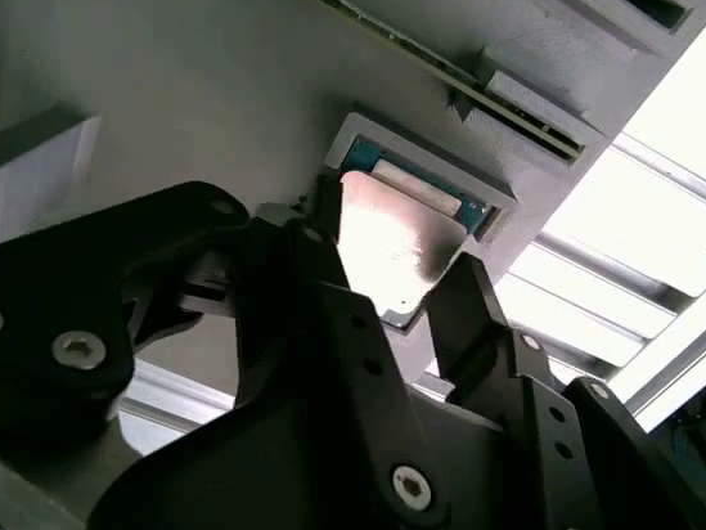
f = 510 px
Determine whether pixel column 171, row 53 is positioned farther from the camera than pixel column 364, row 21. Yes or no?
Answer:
yes
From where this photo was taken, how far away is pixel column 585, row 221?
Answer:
approximately 17 cm
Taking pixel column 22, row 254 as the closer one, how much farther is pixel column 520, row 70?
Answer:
approximately 7 cm
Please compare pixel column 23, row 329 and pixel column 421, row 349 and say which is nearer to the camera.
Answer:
pixel column 23, row 329
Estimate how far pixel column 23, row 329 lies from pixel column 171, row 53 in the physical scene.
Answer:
approximately 11 cm
